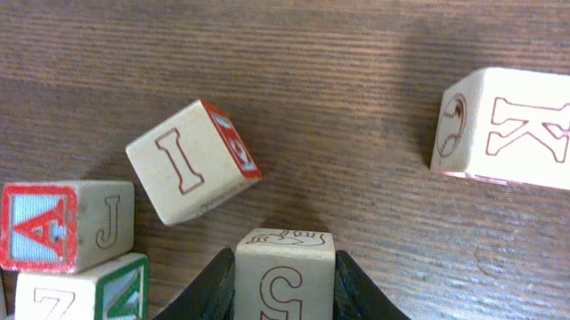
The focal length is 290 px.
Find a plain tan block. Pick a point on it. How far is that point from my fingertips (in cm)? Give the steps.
Where the fingertips would meet: at (281, 265), depth ~ 9.5 cm
Plain tan block: at (283, 257), depth ~ 8.1 cm
Forward = object depth - fingertip depth = 8.1 - 9.5 = -1.4 cm
Right of the fingertips ~ 0.1 cm
Down from the fingertips ~ -0.7 cm
Distance = sqrt(forward**2 + right**2 + down**2) = sqrt((-1.4)**2 + 0.1**2 + (-0.7)**2) = 1.6 cm
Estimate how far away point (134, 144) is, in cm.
9.4
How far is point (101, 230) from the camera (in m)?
0.106
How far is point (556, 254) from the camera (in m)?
0.104
